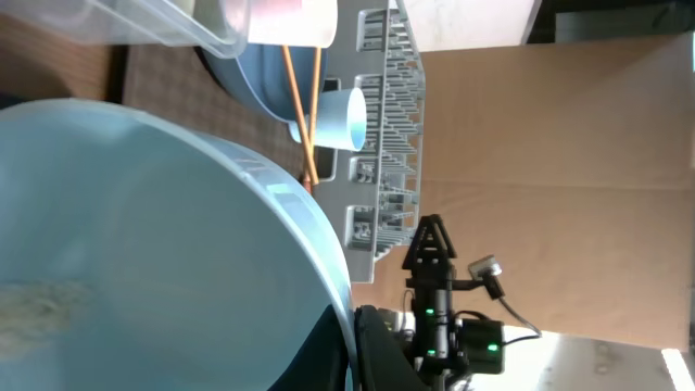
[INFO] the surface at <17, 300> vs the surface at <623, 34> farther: the surface at <623, 34>
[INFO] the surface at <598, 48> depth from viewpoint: 95.5 centimeters
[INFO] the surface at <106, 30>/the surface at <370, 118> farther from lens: the surface at <370, 118>
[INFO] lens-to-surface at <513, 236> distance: 102.7 centimeters
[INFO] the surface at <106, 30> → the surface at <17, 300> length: 12.9 centimeters
